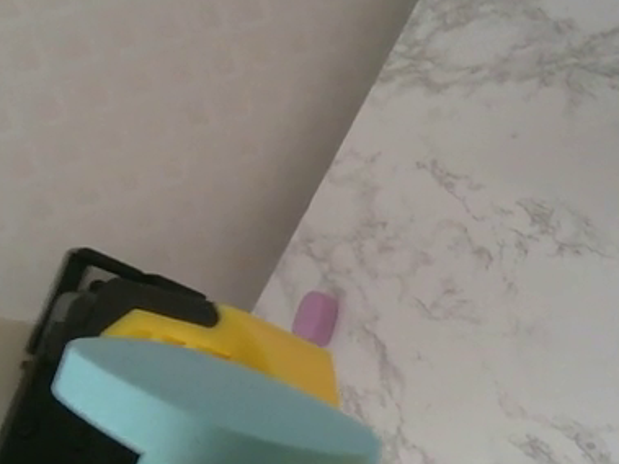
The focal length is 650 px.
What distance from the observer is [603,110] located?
20.06 inches

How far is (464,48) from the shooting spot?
2.190ft

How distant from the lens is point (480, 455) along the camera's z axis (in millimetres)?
468

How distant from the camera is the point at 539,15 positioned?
23.80 inches

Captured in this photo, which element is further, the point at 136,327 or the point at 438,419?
the point at 438,419

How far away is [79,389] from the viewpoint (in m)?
0.10

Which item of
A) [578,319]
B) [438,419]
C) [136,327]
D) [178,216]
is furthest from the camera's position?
[178,216]

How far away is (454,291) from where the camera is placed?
551 millimetres

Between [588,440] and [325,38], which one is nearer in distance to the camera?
[588,440]

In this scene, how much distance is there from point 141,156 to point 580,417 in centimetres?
51.6

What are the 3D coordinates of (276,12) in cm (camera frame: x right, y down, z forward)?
(-3.8, -25.1, 75.5)

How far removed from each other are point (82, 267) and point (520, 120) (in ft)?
1.54

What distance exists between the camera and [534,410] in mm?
451

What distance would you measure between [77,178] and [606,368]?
541 millimetres

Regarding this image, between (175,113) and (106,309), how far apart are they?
597 mm

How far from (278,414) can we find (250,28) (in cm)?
70.1

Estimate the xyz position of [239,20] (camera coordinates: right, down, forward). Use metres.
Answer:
(-0.079, -0.236, 0.734)

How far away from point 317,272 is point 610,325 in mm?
337

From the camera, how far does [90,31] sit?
0.66 meters

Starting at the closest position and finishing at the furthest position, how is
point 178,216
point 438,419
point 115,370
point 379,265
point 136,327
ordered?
point 115,370, point 136,327, point 438,419, point 379,265, point 178,216

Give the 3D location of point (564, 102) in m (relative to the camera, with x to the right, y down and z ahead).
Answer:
(0.209, -0.106, 0.543)

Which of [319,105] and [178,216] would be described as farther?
[319,105]

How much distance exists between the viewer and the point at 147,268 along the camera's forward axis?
76.5cm
